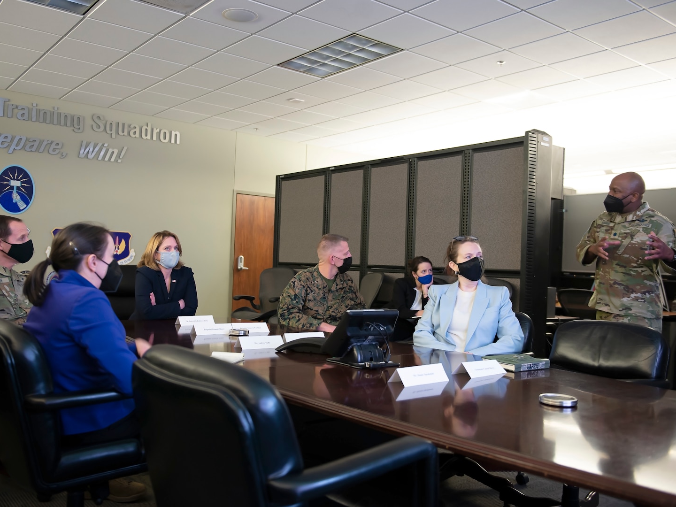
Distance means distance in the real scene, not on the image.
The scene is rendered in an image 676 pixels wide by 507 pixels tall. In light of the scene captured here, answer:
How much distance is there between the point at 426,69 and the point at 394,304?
2.24 metres

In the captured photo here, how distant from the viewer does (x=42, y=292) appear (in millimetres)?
1788

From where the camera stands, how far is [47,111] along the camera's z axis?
21.0ft

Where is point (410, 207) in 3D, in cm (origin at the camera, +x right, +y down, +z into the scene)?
(65, -42, 526)

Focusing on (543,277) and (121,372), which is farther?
(543,277)

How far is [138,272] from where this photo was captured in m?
3.69

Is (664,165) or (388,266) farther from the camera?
(664,165)

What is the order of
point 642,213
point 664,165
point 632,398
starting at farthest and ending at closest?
point 664,165 → point 642,213 → point 632,398

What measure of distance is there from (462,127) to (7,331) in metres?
6.78

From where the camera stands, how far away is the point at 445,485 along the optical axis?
2.73m

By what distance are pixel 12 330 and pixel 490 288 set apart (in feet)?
6.40

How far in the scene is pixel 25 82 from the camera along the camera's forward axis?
19.3 feet

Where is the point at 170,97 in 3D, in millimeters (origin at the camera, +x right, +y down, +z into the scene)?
(-1875, -1738, 6392)

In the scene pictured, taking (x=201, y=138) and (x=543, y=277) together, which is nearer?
(x=543, y=277)

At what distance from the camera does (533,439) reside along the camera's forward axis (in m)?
1.21

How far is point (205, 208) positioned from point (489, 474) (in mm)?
6087

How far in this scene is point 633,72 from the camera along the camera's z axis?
533 cm

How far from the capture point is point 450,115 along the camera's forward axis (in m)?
6.99

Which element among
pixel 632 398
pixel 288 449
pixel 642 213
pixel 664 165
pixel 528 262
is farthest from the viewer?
pixel 664 165

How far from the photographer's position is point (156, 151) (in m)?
7.29

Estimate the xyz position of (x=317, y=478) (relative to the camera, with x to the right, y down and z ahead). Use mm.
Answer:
(-32, 356, 911)

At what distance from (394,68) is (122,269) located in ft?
9.85

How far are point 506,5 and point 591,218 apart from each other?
2604mm
